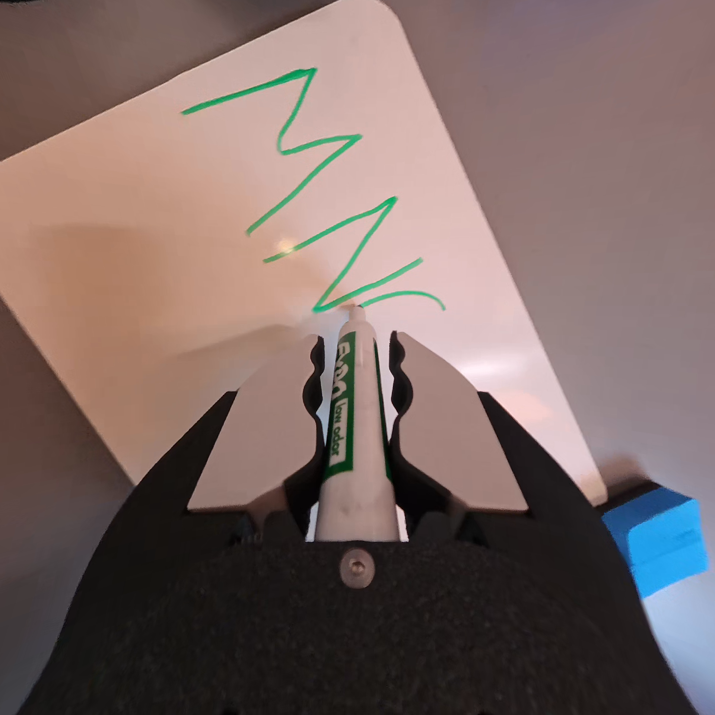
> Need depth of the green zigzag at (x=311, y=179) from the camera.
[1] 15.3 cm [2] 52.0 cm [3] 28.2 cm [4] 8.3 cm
1
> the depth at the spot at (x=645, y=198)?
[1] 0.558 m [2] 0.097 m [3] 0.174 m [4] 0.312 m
3
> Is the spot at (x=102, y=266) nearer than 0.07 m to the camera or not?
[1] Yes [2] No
2
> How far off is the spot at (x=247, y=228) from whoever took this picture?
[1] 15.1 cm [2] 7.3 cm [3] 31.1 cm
1
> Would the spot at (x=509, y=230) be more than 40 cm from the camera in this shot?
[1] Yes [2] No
2
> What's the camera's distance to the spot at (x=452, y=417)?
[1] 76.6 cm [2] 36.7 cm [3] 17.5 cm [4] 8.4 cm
4
